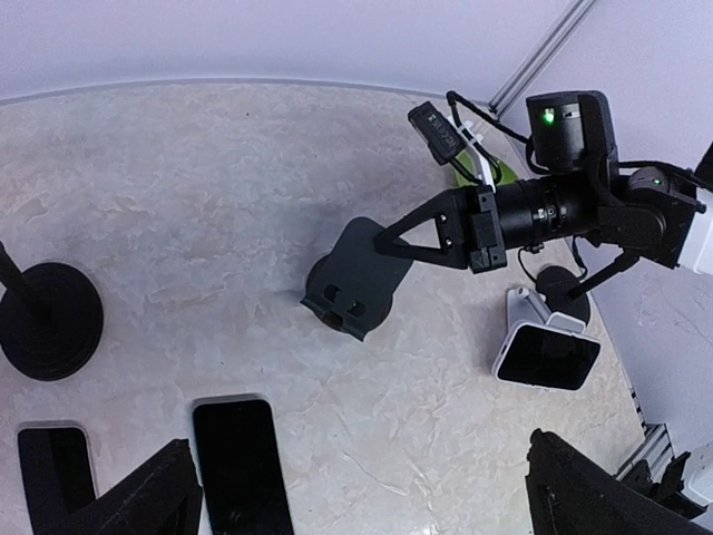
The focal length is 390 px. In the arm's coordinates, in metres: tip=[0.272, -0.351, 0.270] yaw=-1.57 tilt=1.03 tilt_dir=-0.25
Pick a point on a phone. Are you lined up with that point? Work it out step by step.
Phone: pixel (238, 459)
Where the gripper would land if lowered vertically: (249, 468)
Offset right in the picture ≈ -0.009 m
Offset up in the picture ≈ 0.007 m
Picture right, in the arm's axes = (cos(yaw), sin(yaw)) = (cos(-1.57), sin(-1.57)) = (0.001, -1.000)
Picture up, in the arm's axes = (-sin(yaw), cos(yaw)) = (1.000, 0.001)
Move = offset right * picture right + offset up * picture up = -0.009 * (0.001, -1.000) + 0.007 * (1.000, 0.001) = (0.007, 0.009) m
Goal = tip + move = (0.272, -0.351) + (0.007, 0.009) = (0.279, -0.342) m
Length of the move = sqrt(0.007^2 + 0.009^2) = 0.011 m
Lined up (within 0.02 m)? 0.011 < 0.02, so yes
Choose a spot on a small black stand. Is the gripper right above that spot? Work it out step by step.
Small black stand: pixel (50, 303)
Where the gripper would land if lowered vertically: (249, 468)
Offset right in the picture ≈ -0.201 m
Offset up in the picture ≈ 0.114 m
Picture right, in the arm's axes = (cos(yaw), sin(yaw)) = (cos(-1.57), sin(-1.57)) = (0.001, -1.000)
Picture up, in the arm's axes = (-sin(yaw), cos(yaw)) = (1.000, 0.001)
Move = offset right * picture right + offset up * picture up = -0.201 * (0.001, -1.000) + 0.114 * (1.000, 0.001) = (0.114, 0.201) m
Goal = tip + move = (0.272, -0.351) + (0.114, 0.201) = (0.386, -0.150) m
Length of the move = sqrt(0.114^2 + 0.201^2) = 0.231 m
Lined up (within 0.02 m)? 0.231 >= 0.02, so no
